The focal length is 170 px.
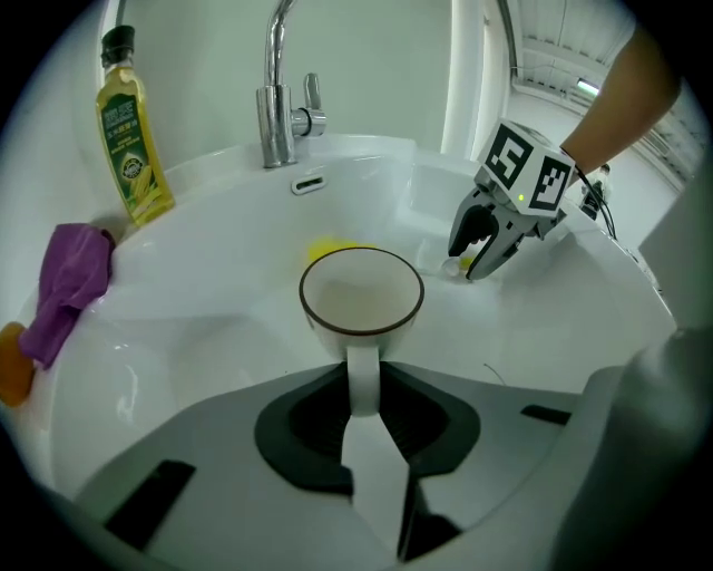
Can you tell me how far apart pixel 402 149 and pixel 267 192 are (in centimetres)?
46.7

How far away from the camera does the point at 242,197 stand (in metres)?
0.139

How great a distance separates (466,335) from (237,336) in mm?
254

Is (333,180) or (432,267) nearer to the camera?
(333,180)

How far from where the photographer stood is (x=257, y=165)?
0.187m

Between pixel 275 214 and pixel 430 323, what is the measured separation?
0.708 feet

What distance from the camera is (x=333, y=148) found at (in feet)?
0.903

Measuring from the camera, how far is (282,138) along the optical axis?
0.540ft

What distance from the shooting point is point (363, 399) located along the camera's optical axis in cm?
9.1

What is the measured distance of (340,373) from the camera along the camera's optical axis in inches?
3.50

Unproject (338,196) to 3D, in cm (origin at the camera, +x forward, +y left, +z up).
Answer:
(22.5, 2.8, 12.3)

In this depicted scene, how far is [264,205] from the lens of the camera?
0.515 feet

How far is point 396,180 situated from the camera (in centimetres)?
31.7

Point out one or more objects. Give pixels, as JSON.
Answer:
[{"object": "cup", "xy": [362, 293]}, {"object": "sink", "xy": [202, 336]}]

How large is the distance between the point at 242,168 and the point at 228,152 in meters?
0.035

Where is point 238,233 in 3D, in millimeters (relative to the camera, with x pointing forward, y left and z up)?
(145, 119, 49)

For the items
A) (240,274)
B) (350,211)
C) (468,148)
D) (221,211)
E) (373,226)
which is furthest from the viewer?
(468,148)

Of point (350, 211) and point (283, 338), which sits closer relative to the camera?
point (283, 338)
